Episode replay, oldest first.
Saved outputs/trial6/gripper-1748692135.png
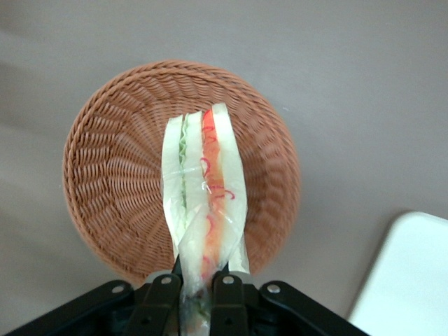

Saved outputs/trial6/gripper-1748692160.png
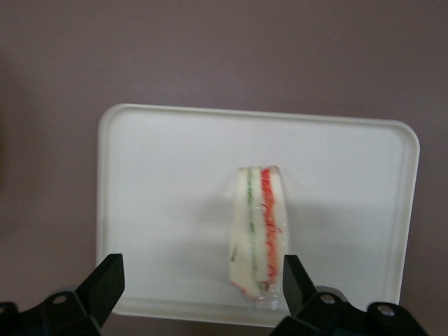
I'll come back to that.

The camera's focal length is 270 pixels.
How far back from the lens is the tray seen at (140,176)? 0.337m.
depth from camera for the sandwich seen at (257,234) 0.281m.
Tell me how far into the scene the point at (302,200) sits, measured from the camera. 0.333m.
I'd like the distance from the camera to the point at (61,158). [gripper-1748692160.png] 0.340m.
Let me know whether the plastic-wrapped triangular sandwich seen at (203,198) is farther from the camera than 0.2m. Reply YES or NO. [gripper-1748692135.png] NO.
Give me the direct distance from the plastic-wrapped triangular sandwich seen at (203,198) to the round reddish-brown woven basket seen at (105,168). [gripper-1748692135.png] 0.273m.
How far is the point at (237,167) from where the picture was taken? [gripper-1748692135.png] 0.159m.
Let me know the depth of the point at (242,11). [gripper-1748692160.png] 0.318m.
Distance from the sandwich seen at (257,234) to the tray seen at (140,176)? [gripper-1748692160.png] 0.162m.
